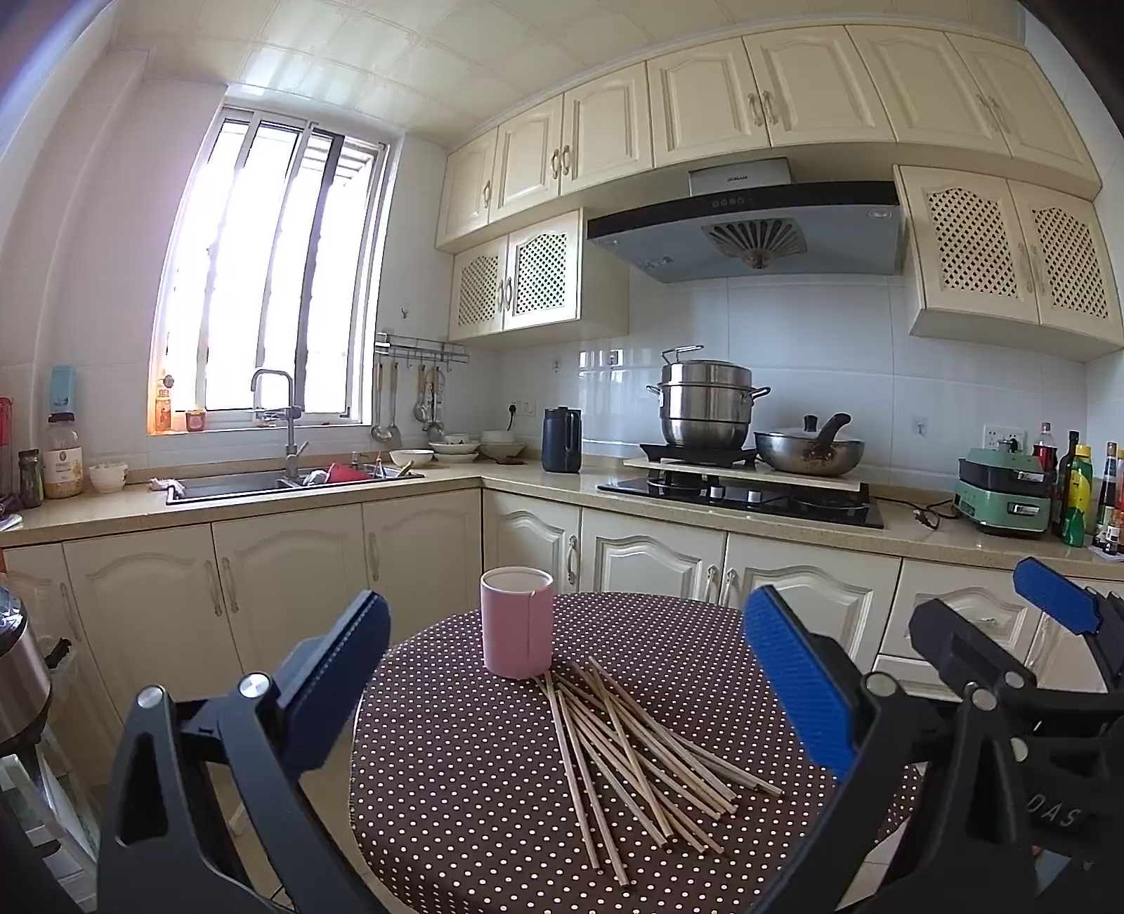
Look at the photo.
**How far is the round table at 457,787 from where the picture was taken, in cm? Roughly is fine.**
~28 cm

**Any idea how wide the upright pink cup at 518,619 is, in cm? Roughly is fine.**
~8 cm

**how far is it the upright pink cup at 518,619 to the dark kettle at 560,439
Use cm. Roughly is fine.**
~112 cm

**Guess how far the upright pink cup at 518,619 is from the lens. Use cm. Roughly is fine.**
~44 cm

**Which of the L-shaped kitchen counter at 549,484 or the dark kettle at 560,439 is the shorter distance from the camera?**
the L-shaped kitchen counter

